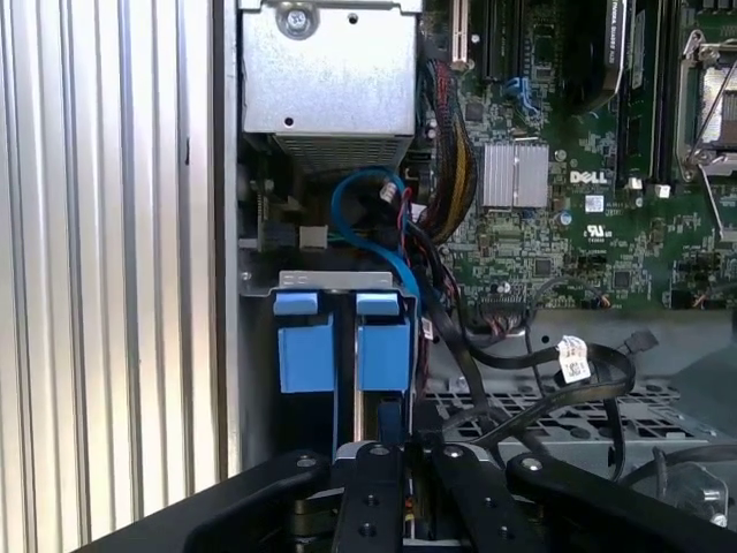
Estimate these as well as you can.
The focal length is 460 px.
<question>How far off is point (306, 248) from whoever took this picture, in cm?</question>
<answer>22.9</answer>
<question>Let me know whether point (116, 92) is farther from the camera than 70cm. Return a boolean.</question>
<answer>false</answer>
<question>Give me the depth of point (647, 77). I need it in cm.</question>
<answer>28.6</answer>
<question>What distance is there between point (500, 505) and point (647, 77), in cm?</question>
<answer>30.3</answer>
